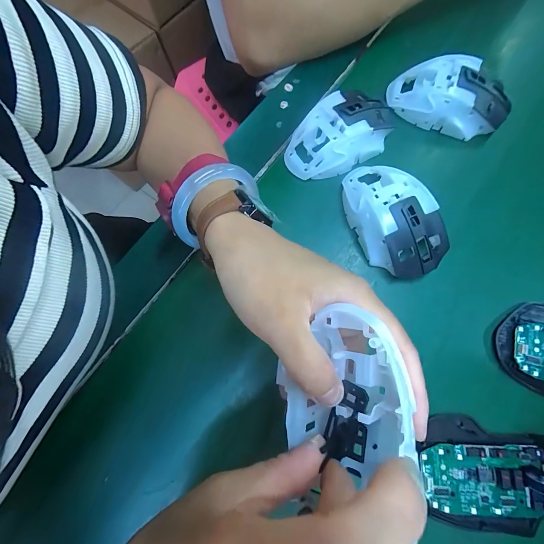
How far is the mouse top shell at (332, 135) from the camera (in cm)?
27.9
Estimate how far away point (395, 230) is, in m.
0.239
